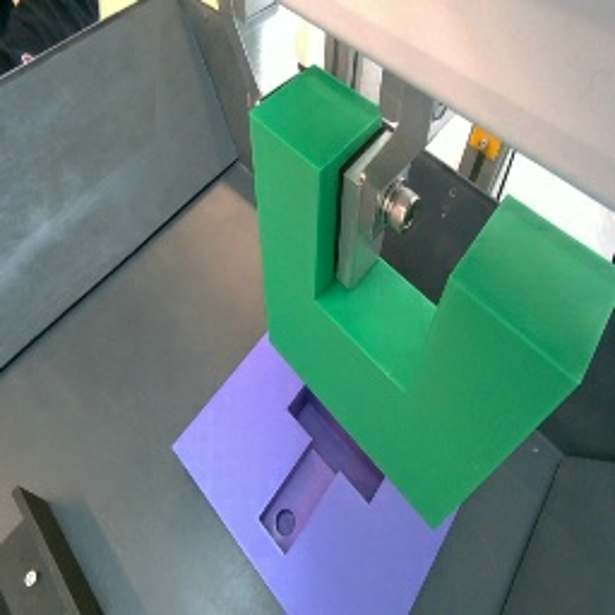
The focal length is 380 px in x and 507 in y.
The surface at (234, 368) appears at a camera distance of 45.8 cm.
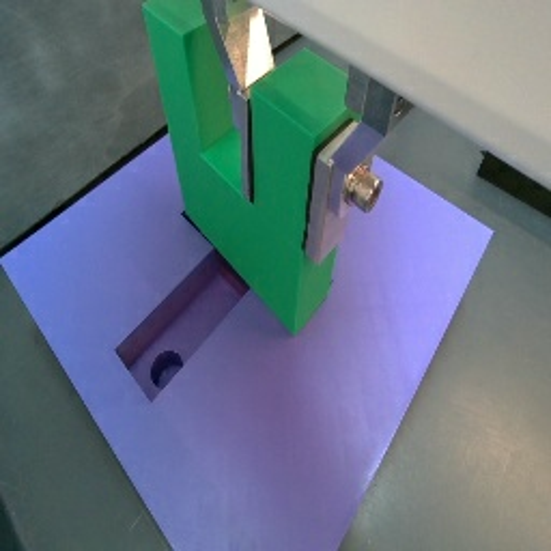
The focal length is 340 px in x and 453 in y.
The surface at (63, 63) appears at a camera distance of 30.7 cm.
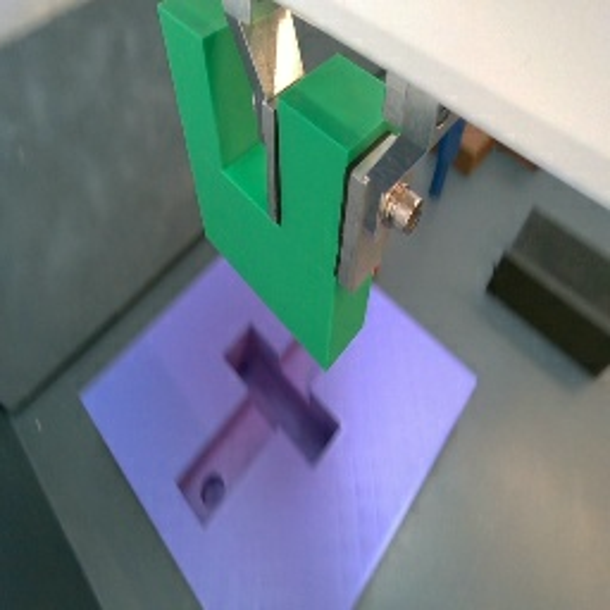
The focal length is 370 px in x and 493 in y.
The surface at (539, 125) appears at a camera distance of 6.1 cm.
